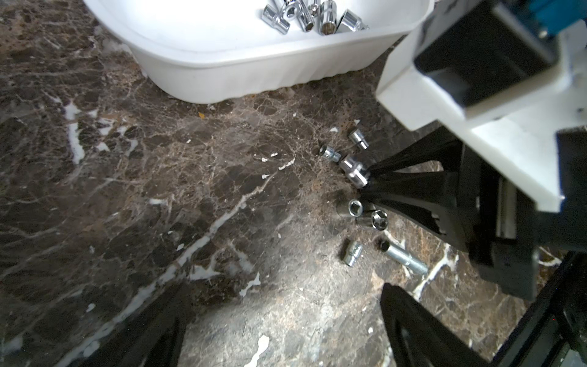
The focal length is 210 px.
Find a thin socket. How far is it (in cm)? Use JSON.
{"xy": [394, 251], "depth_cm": 17.6}
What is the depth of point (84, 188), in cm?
12.8
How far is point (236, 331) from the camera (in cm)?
13.8
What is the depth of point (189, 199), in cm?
14.5
